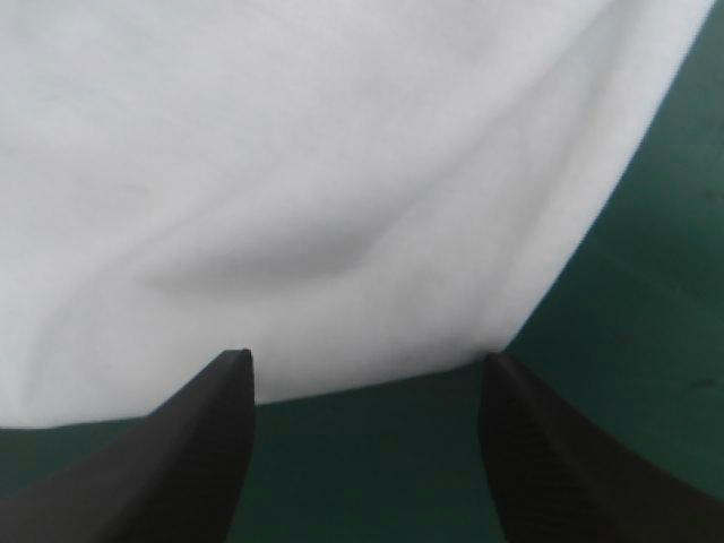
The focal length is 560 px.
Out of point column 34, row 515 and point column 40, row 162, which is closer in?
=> The nearer one is point column 34, row 515.
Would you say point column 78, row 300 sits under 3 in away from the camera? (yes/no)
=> No.
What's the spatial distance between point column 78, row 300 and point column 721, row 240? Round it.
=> roughly 6 in
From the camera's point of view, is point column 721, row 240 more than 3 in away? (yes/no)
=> Yes.
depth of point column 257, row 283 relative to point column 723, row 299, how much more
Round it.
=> Depth difference is 1 in.
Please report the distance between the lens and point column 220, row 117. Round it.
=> Looks like 5 in.
